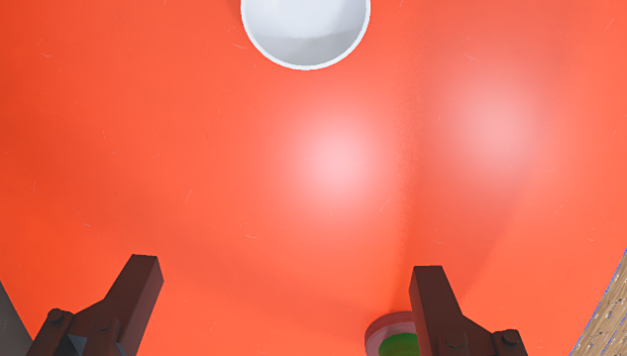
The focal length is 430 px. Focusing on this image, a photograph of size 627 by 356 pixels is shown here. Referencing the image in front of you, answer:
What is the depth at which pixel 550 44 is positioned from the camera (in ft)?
1.039

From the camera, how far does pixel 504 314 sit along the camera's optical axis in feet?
1.560

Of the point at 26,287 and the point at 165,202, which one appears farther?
the point at 26,287

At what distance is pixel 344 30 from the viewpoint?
0.312 m

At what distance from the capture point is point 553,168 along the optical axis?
375mm

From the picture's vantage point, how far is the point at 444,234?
16.41 inches

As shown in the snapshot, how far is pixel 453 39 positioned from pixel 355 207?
177 millimetres

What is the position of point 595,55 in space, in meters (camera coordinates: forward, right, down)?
(0.317, 0.251, -0.109)

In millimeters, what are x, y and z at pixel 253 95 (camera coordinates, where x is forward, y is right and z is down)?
(354, -51, -68)

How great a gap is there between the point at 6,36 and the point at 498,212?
1.689 ft

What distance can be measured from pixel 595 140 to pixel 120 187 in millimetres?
473

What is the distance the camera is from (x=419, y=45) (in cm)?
32.6

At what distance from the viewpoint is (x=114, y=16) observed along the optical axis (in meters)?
0.321

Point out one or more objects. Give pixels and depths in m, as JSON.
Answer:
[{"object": "bowl", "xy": [305, 6], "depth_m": 0.312}]

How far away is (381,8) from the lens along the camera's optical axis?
0.314 meters

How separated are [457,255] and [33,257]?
508 millimetres
